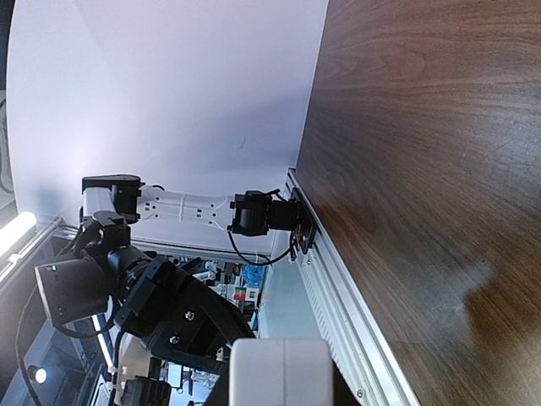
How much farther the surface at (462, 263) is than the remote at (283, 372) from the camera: 4.5 inches.
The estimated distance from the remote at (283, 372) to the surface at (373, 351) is 10.3 inches.
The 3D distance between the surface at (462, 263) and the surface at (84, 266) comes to 12.2 inches.
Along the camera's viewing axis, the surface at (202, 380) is 108.3 inches out.
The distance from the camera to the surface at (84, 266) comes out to 8.3 inches.
